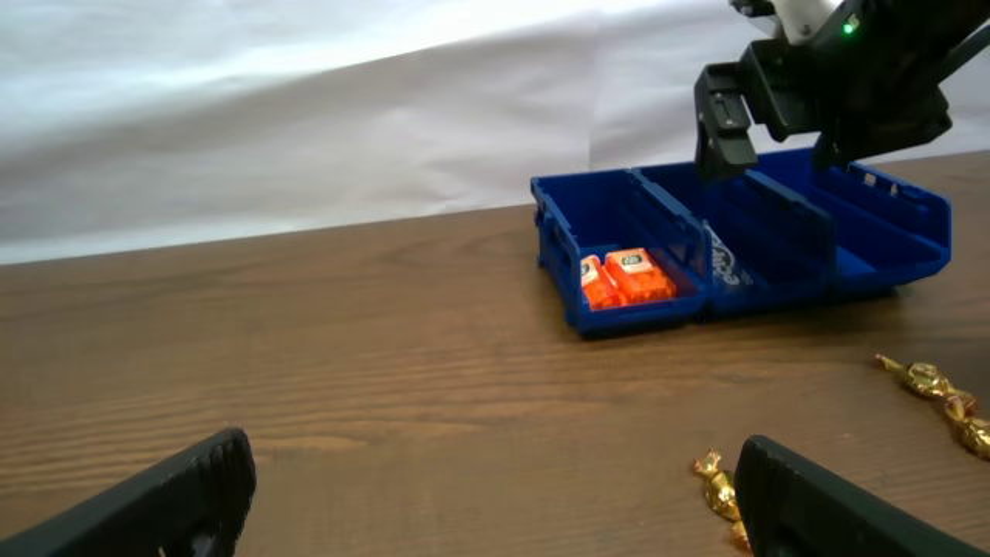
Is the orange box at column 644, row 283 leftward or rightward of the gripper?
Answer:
Right
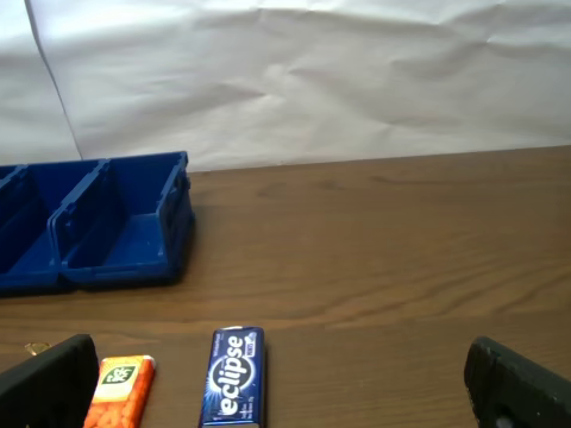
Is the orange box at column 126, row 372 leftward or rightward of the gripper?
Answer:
Left
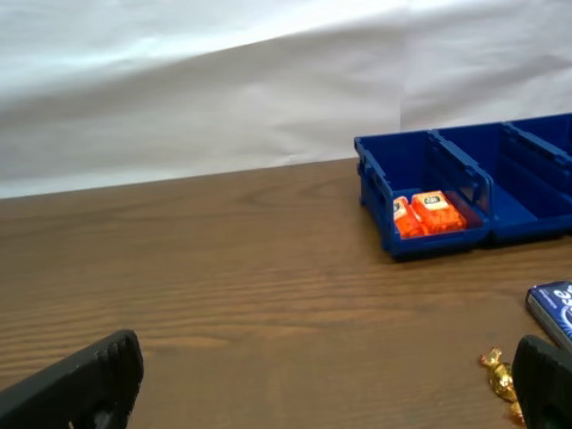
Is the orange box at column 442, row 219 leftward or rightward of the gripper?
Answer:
Right
